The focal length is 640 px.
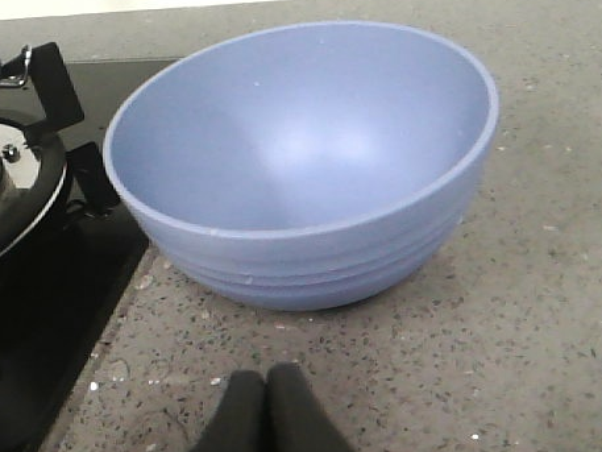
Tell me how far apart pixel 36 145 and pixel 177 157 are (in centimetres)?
13.0

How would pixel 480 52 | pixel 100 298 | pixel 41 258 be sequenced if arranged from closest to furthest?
pixel 100 298 → pixel 41 258 → pixel 480 52

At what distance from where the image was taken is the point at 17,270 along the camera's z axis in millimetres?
304

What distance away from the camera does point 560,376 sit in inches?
9.02

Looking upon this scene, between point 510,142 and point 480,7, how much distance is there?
163mm

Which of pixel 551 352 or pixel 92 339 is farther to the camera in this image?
pixel 92 339

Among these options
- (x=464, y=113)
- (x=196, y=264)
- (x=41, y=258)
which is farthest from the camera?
(x=41, y=258)

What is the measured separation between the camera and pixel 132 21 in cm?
52.9

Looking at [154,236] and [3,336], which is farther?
[3,336]

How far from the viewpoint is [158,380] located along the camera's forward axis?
24.9 centimetres

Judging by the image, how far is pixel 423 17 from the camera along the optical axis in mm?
456

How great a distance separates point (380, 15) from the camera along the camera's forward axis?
0.470m

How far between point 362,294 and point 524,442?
0.228 feet

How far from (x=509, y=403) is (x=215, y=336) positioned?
114 mm

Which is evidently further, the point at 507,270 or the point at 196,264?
the point at 507,270

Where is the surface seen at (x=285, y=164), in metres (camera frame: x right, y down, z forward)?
(-0.008, -0.030, 0.315)

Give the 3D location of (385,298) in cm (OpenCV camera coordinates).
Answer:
(3.5, 3.0, 26.6)

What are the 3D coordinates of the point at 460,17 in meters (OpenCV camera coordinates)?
(0.107, -0.141, 0.448)

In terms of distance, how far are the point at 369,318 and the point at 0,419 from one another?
0.147 meters

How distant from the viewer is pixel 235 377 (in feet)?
0.359

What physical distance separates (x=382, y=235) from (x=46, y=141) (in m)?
0.249

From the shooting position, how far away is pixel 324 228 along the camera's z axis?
187 mm

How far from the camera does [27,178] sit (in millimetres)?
345
